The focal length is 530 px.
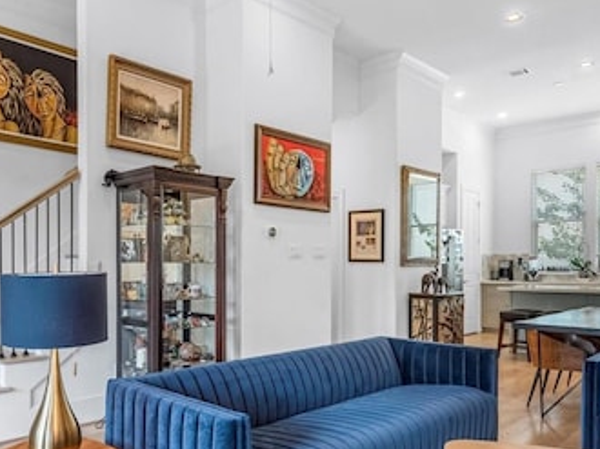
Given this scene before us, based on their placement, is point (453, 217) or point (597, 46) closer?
point (597, 46)

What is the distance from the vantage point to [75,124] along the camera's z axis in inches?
193

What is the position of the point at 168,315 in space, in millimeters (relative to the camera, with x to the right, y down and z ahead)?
(-1054, 723, 4041)

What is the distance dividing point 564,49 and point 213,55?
4.26 m

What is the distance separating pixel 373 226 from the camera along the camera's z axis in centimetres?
657

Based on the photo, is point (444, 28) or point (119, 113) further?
point (444, 28)

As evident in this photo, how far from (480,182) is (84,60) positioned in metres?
7.56

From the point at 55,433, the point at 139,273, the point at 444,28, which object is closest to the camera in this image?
the point at 55,433

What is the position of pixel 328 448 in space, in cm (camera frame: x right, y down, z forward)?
(11, 99, 235)

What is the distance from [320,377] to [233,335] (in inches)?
61.0

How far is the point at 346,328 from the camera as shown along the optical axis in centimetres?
676

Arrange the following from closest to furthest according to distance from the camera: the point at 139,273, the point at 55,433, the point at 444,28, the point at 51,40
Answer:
the point at 55,433 < the point at 139,273 < the point at 51,40 < the point at 444,28

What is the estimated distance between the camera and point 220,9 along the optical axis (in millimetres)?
4842

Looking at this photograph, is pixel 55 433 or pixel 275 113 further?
pixel 275 113

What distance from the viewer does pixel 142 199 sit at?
4.01 meters

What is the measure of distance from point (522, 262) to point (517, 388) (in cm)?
463

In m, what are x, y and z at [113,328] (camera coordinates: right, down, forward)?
(-1.53, 0.85, 4.10)

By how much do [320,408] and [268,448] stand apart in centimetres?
81

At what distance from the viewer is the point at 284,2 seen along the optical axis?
509 cm

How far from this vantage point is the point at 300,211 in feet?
17.3

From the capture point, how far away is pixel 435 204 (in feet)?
23.3

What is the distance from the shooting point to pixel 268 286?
190 inches

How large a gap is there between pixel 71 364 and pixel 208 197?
175 centimetres
